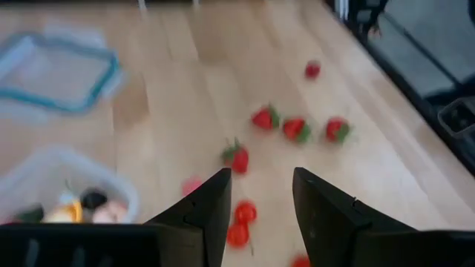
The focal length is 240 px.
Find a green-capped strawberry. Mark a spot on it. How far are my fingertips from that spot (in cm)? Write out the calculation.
Where the fingertips would meet: at (262, 178), depth ≈ 11.0 cm
Green-capped strawberry: at (297, 130), depth ≈ 32.0 cm
Ahead = object depth − fingertip depth = 32.0 − 11.0 = 21.0 cm
Right of the fingertips ≈ 6.7 cm
Down from the fingertips ≈ -2.6 cm
Straight-line distance = √(ahead² + right² + down²) = √(21.0² + 6.7² + (-2.6)²) = 22.2 cm
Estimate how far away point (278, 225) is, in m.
0.274
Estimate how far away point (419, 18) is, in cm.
217.6
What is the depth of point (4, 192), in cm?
23.8
